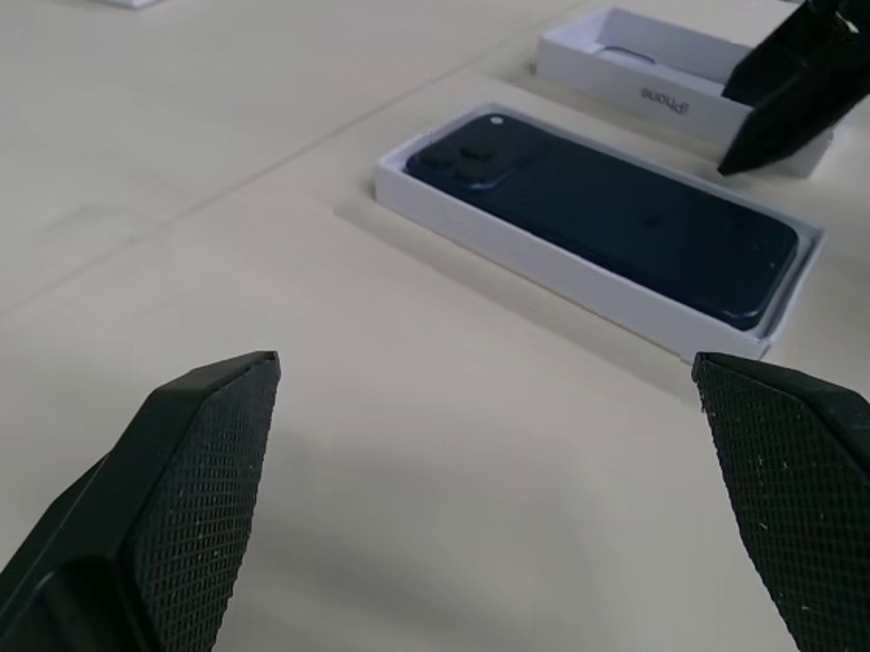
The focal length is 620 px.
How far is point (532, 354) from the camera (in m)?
0.226
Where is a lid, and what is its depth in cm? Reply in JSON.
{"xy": [637, 76], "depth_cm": 36.5}
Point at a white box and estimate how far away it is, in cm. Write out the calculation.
Position in the image: (550, 260)
Edge pixels: (402, 144), (789, 310)
Apparent size = √((789 − 402)² + (310 − 144)²) = 421 px
Physical size ≈ 17.3 cm
Depth = focal length × physical size ÷ apparent size = 620 × 17.3 ÷ 421 = 25.5 cm
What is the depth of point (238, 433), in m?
0.084
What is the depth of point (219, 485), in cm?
7.6
